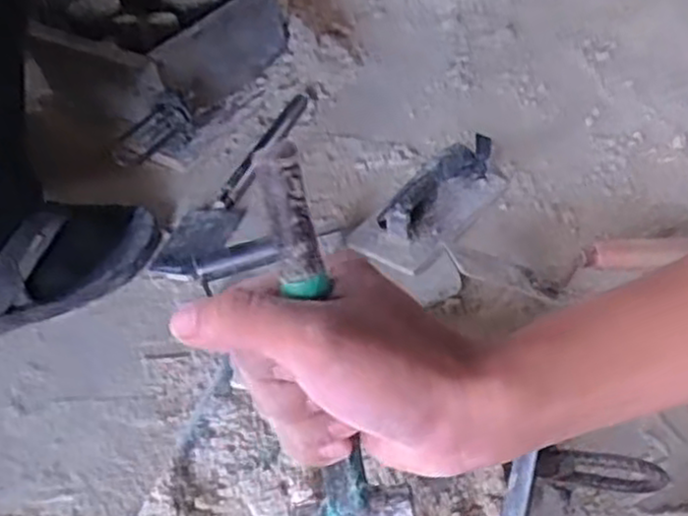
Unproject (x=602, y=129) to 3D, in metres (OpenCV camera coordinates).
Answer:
(0.320, -0.161, 0.884)

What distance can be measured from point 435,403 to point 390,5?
973 millimetres

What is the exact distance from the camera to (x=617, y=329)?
271mm

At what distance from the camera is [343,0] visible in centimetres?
112.2

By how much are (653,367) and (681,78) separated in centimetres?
80.2

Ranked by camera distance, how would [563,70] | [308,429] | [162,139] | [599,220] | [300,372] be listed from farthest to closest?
1. [563,70]
2. [162,139]
3. [599,220]
4. [308,429]
5. [300,372]

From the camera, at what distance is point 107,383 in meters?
0.714

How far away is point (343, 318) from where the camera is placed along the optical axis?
259 mm

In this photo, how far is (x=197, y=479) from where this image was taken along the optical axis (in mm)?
475

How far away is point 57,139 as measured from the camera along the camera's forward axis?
96.5 centimetres

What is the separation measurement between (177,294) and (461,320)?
281mm

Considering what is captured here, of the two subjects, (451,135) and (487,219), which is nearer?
(487,219)

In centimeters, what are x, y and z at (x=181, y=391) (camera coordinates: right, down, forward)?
(-13.8, 12.0, 69.3)

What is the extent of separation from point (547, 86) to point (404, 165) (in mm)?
242

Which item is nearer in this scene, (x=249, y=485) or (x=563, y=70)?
(x=249, y=485)

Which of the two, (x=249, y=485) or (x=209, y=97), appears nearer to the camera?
(x=249, y=485)

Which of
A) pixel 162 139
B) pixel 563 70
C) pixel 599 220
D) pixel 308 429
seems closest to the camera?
pixel 308 429

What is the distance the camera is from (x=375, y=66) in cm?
101.3

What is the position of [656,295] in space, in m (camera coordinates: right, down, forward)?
(0.127, 0.014, 0.281)

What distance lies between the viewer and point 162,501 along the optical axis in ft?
1.516

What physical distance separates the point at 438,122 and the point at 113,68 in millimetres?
350

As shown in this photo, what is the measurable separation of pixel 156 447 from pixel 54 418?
0.099 m

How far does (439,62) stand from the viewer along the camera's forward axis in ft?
3.307
